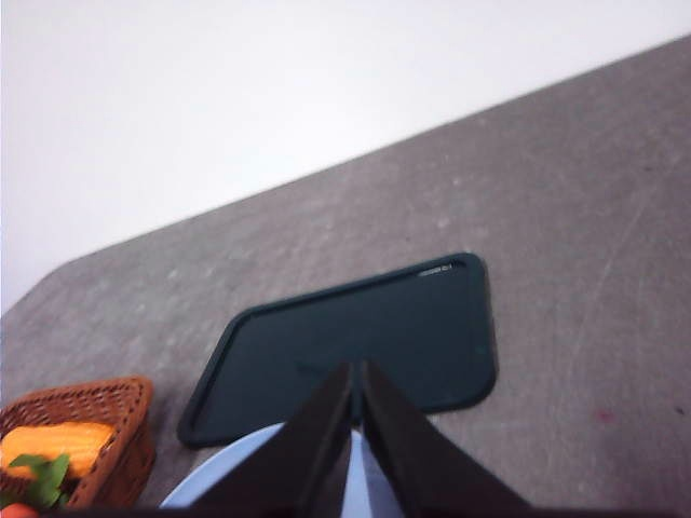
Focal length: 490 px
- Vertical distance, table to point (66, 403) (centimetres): 5
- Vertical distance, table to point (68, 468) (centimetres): 4
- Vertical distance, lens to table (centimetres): 26
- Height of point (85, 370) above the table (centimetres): 0
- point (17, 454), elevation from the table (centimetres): 6
